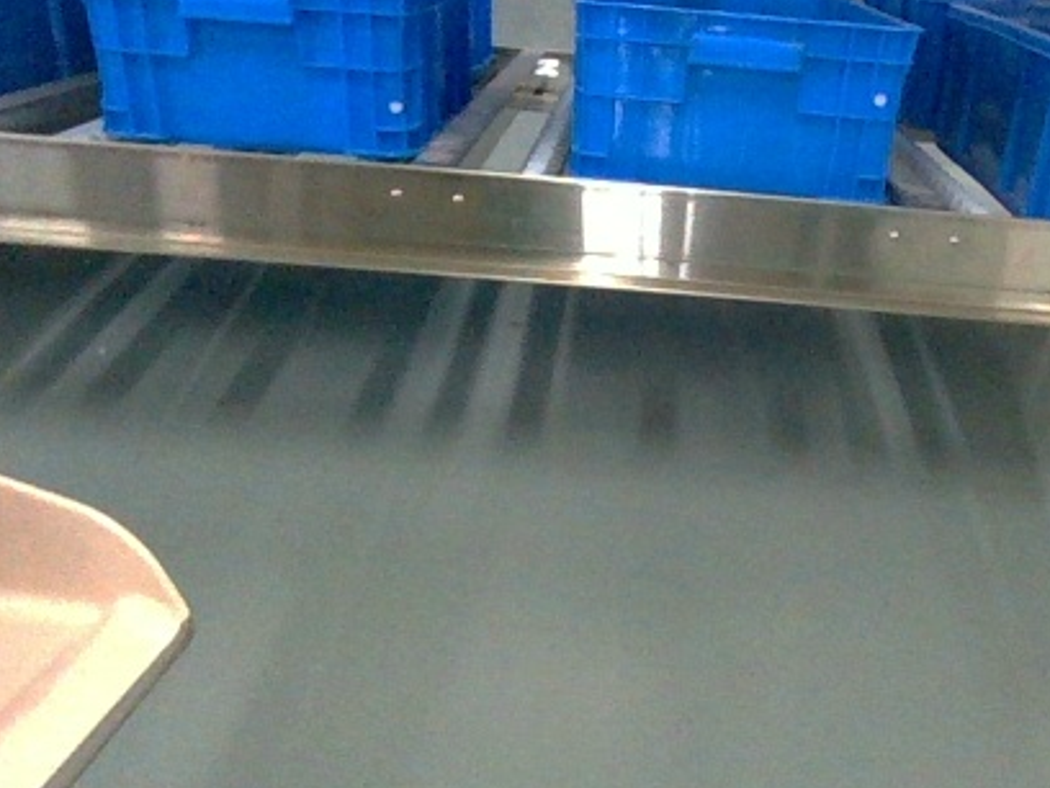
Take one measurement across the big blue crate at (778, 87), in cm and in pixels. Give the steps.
True size ≈ 30.4 cm
Endpoints: (576, 70), (900, 98)
Apparent size = √((900 − 576)² + (98 − 70)²) = 325 px
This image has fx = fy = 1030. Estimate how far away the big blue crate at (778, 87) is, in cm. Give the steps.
Distance from the camera = focal length × true size ÷ apparent size = 1030 × 30.4 ÷ 325 = 96.3 cm
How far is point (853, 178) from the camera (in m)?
1.033
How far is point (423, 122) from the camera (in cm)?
109.8
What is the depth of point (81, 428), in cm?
123.0
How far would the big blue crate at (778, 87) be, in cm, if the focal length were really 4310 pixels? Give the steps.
Distance from the camera = focal length × true size ÷ apparent size = 4310 × 30.4 ÷ 325 = 403.2 cm
